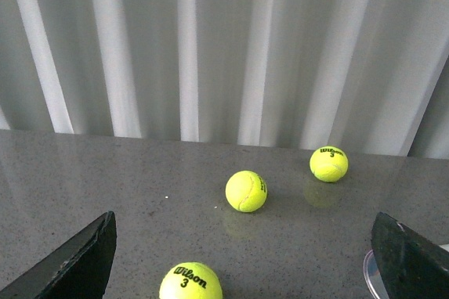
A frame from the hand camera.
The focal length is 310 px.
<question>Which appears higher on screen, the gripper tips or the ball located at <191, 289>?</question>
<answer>the gripper tips</answer>
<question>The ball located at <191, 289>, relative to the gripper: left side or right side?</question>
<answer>left</answer>
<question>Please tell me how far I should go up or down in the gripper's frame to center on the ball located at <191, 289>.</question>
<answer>down 20.4 cm</answer>
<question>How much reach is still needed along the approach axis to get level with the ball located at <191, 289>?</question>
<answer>13.1 cm</answer>
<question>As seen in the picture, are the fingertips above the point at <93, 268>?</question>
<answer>yes</answer>
